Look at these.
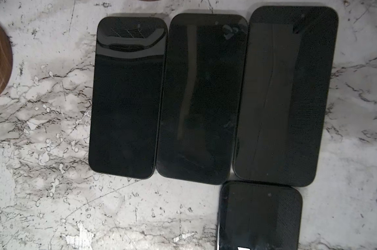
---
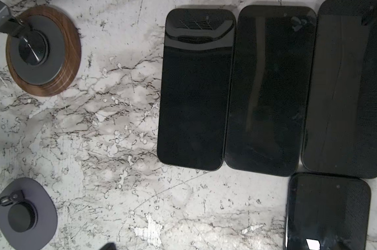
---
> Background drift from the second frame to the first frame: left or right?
Left
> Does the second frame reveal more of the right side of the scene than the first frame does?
No
